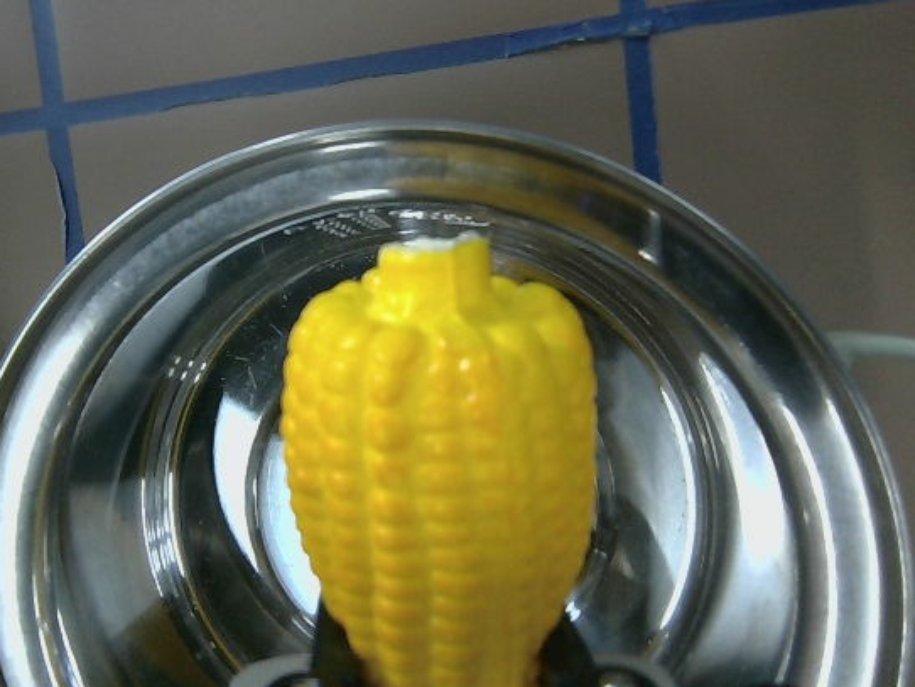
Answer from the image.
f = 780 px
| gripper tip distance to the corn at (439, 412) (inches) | 2.4 |
